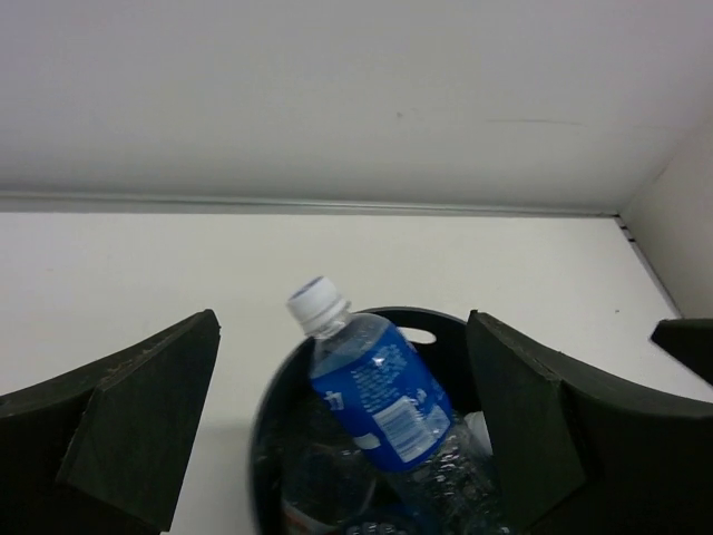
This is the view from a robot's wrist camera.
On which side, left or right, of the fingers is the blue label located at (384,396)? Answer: Looks like right.
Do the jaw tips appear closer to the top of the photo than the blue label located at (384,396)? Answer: Yes.
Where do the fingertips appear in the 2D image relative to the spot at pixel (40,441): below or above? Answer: The fingertips appear above the spot at pixel (40,441) in the 2D image.
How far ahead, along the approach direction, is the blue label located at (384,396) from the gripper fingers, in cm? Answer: 1.8 centimetres ahead.
